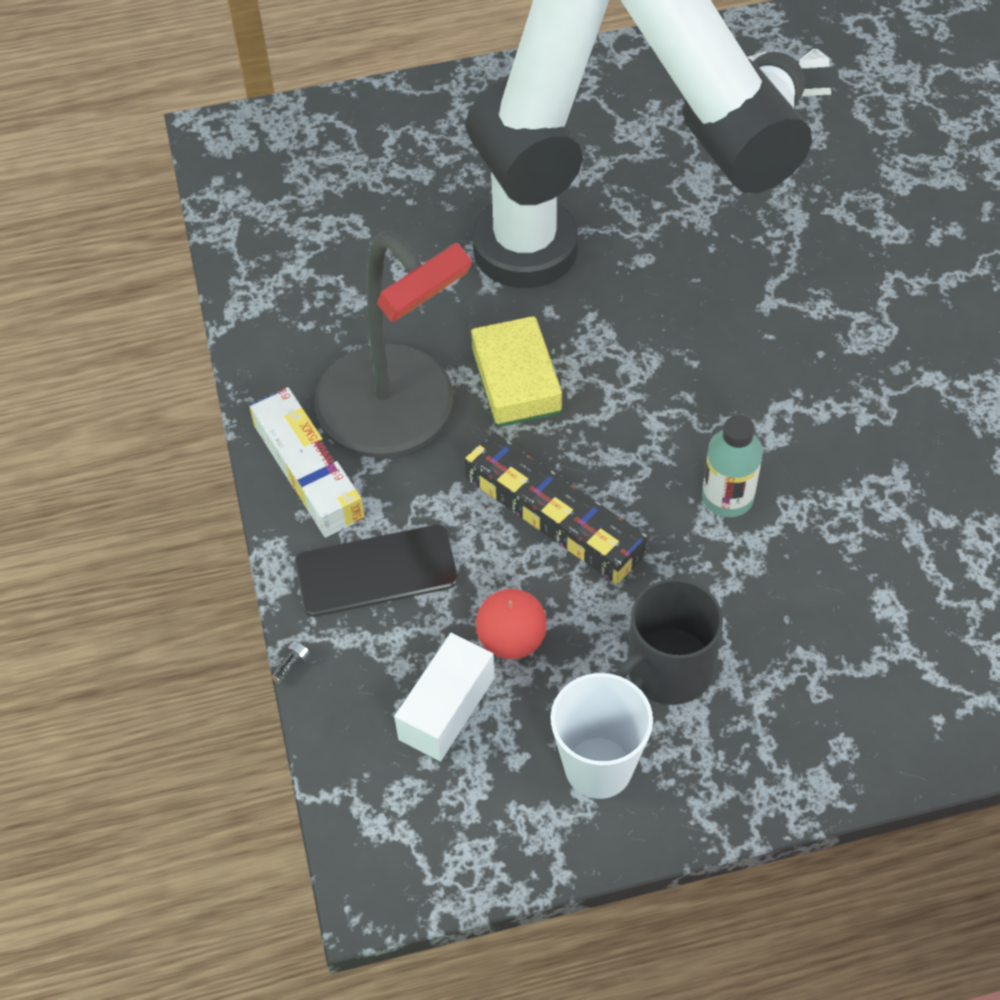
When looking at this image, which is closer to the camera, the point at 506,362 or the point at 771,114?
the point at 771,114

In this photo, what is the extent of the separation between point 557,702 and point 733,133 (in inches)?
23.08

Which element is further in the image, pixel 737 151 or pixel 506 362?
pixel 506 362

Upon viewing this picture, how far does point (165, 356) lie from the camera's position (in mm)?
2851

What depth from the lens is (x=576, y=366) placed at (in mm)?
1749

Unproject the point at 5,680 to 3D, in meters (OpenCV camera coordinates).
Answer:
(-0.772, 0.282, 2.487)

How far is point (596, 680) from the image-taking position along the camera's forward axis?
1.423m

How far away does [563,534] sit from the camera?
62.83 inches

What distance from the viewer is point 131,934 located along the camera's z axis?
2251mm

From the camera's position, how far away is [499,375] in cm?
169.6

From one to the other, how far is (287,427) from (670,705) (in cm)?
49.3

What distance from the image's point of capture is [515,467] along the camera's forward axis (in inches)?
64.09

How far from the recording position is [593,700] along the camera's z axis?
1.445 meters

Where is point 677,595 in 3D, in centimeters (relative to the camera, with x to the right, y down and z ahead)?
(16.7, 9.0, 150.3)

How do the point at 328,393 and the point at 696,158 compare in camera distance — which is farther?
the point at 696,158

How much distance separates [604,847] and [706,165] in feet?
2.887

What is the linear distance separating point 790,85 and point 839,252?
23.8cm
